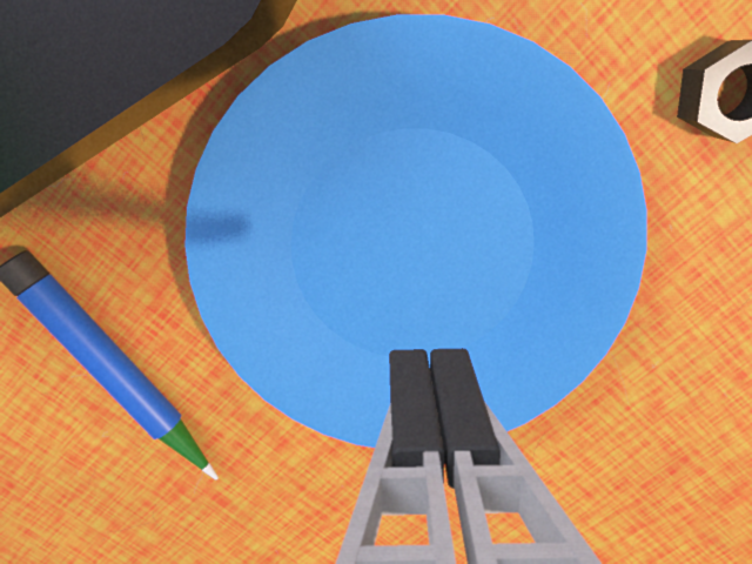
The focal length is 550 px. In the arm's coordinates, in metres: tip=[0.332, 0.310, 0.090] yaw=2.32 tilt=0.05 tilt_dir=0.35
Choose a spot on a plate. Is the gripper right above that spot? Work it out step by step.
Plate: pixel (415, 221)
Spot straight below the gripper: (412, 231)
Offset right in the picture ≈ 0.002 m
Offset up in the picture ≈ 0.005 m
Picture right, in the arm's axes = (cos(yaw), sin(yaw)) = (cos(2.32), sin(2.32)) = (-0.681, 0.732)
Picture up, in the arm's axes = (-sin(yaw), cos(yaw)) = (-0.732, -0.681)
Move = offset right × picture right + offset up × picture up = 0.002 × (-0.681, 0.732) + 0.005 × (-0.732, -0.681) = (-0.005, -0.002) m
Goal = tip + move = (0.332, 0.310) + (-0.005, -0.002) = (0.327, 0.308) m
Length of the move = √((-0.005)² + (-0.002)²) = 0.005 m
Lined up (within 0.02 m)? 0.005 < 0.02, so yes
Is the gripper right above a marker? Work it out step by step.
Marker: pixel (99, 355)
Spot straight below the gripper: (412, 231)
Offset right in the picture ≈ -0.147 m
Offset up in the picture ≈ -0.053 m
Picture right, in the arm's axes = (cos(yaw), sin(yaw)) = (cos(2.32), sin(2.32)) = (-0.681, 0.732)
Picture up, in the arm's axes = (-sin(yaw), cos(yaw)) = (-0.732, -0.681)
Move = offset right × picture right + offset up × picture up = -0.147 × (-0.681, 0.732) + (-0.053) × (-0.732, -0.681) = (0.139, -0.072) m
Goal = tip + move = (0.332, 0.310) + (0.139, -0.072) = (0.471, 0.238) m
Length of the move = √(0.139² + (-0.072)²) = 0.157 m
Lined up (within 0.02 m)? 0.157 ≥ 0.02, so no
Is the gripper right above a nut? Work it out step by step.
Nut: pixel (705, 88)
Spot straight below the gripper: (412, 231)
Offset right in the picture ≈ 0.110 m
Offset up in the picture ≈ 0.058 m
Picture right, in the arm's axes = (cos(yaw), sin(yaw)) = (cos(2.32), sin(2.32)) = (-0.681, 0.732)
Picture up, in the arm's axes = (-sin(yaw), cos(yaw)) = (-0.732, -0.681)
Move = offset right × picture right + offset up × picture up = 0.110 × (-0.681, 0.732) + 0.058 × (-0.732, -0.681) = (-0.117, 0.041) m
Goal = tip + move = (0.332, 0.310) + (-0.117, 0.041) = (0.215, 0.351) m
Length of the move = √((-0.117)² + 0.041²) = 0.124 m
Lined up (within 0.02 m)? 0.124 ≥ 0.02, so no
